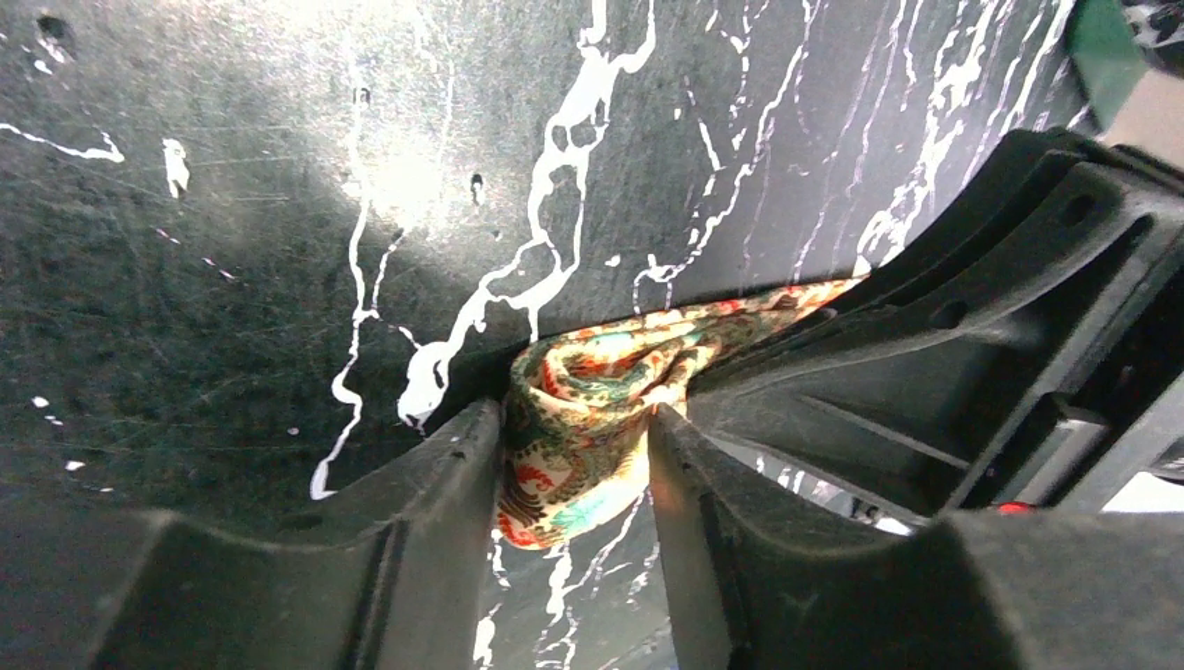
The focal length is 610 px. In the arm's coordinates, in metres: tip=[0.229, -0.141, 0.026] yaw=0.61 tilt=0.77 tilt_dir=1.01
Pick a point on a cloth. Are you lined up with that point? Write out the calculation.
Cloth: pixel (589, 454)
Going straight down, the gripper lands at: (571, 412)
Error right in the image ≈ -0.006 m (measured in the arm's xy plane; from this camera angle, the point appears right of the landing spot)
Error up in the image ≈ 0.000 m
Image right, in the arm's axes = (cos(yaw), sin(yaw)) = (cos(0.61), sin(0.61)) = (0.820, 0.573)
Image up, in the arm's axes = (-sin(yaw), cos(yaw)) = (-0.573, 0.820)
Move = error right * image right + error up * image up = -0.006 * (0.820, 0.573) + 0.000 * (-0.573, 0.820) = (-0.005, -0.003) m
Goal = tip + move = (0.229, -0.141) + (-0.005, -0.003) = (0.224, -0.144) m
Length of the move = sqrt((-0.005)^2 + (-0.003)^2) = 0.006 m
Lined up (within 0.02 m)? 0.006 < 0.02, so yes
